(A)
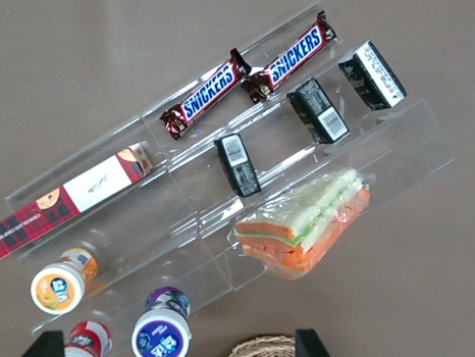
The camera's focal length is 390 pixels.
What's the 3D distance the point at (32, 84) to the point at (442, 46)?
The distance of the point at (32, 84) from the point at (442, 46) is about 59.1 cm.
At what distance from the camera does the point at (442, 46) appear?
The point at (442, 46) appears at a camera distance of 59.1 cm.
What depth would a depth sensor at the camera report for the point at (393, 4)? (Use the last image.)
Along the camera's viewing axis, the point at (393, 4) is 57.9 cm out.
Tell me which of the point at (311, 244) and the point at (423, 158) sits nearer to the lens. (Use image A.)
Depth-wise, of the point at (311, 244) and the point at (423, 158), the nearer is the point at (311, 244).
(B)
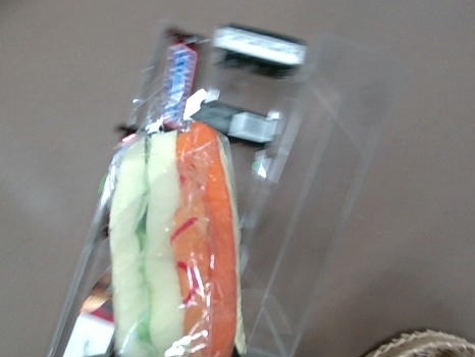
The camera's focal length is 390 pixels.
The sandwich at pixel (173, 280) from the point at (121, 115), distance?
A string stretched from the sandwich at pixel (173, 280) to the point at (121, 115) would measure 40.2 cm.
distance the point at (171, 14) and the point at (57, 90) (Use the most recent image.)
Taking depth into account, the point at (171, 14) and the point at (57, 90) are 17.1 cm apart.
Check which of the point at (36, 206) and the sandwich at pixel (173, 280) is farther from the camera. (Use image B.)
As for the point at (36, 206) and the sandwich at pixel (173, 280), the farther away is the point at (36, 206).
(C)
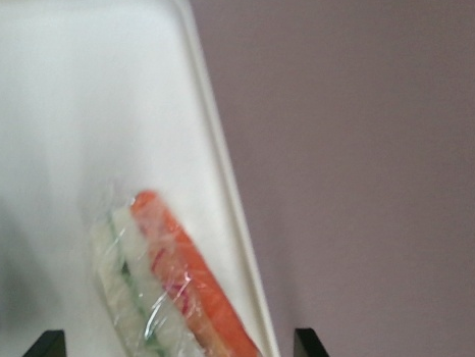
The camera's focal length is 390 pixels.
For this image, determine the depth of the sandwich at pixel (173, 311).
From where the picture was taken, the sandwich at pixel (173, 311) is about 18.6 cm away.
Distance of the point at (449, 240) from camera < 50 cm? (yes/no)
yes
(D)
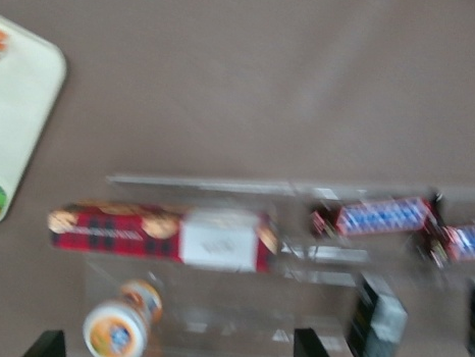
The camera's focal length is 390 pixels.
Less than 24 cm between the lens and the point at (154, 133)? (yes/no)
no
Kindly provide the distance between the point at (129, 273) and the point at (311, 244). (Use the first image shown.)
The point at (129, 273) and the point at (311, 244) are 33.3 cm apart.
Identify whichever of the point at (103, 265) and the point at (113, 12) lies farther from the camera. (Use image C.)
Between the point at (103, 265) and the point at (113, 12), the one lying at greater depth is the point at (113, 12).
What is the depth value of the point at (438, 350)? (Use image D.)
The camera depth at the point at (438, 350) is 49.7 cm.
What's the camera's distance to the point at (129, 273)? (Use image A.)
In camera coordinates, the point at (129, 273) has a depth of 58.0 cm.
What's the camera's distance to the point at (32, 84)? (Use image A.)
The point at (32, 84) appears at a camera distance of 55.1 cm.
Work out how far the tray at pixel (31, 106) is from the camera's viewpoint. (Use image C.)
Measured from the camera, the tray at pixel (31, 106) is 22.0 cm away.
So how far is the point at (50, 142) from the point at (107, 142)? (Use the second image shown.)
In the real scene, the point at (50, 142) and the point at (107, 142) are separated by 7.3 cm, point to point.
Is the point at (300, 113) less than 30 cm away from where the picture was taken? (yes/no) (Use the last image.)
no
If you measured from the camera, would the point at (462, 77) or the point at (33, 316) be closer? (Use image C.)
Comparing how far the point at (462, 77) and the point at (33, 316) are from the camera, the nearer is the point at (33, 316).
